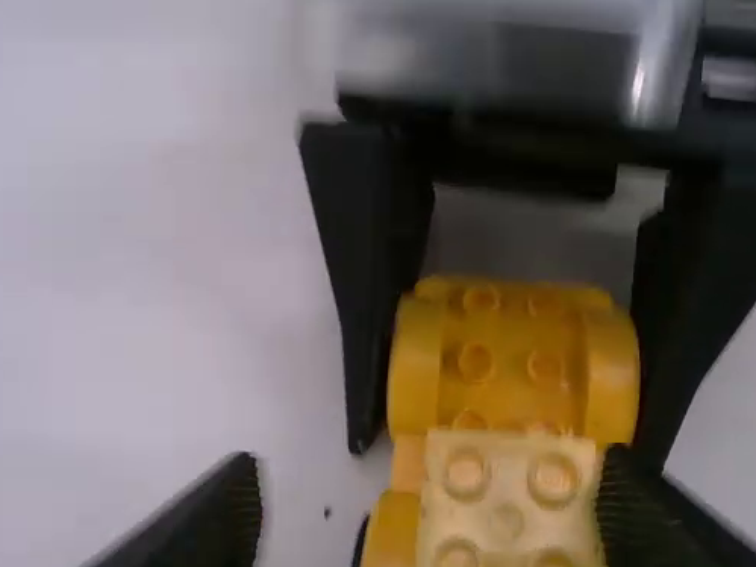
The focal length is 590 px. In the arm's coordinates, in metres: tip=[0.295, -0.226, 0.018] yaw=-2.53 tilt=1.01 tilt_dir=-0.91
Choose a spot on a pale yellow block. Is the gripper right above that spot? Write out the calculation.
Pale yellow block: at (506, 522)
Spot straight below the gripper: (438, 499)
Gap right in the image ≈ 0.012 m
Gap up in the image ≈ -0.004 m
Image right, in the arm's axes = (cos(yaw), sin(yaw)) = (cos(-2.53), sin(-2.53)) = (-0.819, -0.574)
Image up, in the arm's axes = (-sin(yaw), cos(yaw)) = (0.574, -0.819)
Move = gap right × image right + gap up × image up = 0.012 × (-0.819, -0.574) + (-0.004) × (0.574, -0.819) = (-0.012, -0.004) m
Target = tip + move = (0.295, -0.226) + (-0.012, -0.004) = (0.283, -0.230) m
Length of the move = √((-0.012)² + (-0.004)²) = 0.013 m
Lined up (within 0.02 m)? 0.013 < 0.02, so yes
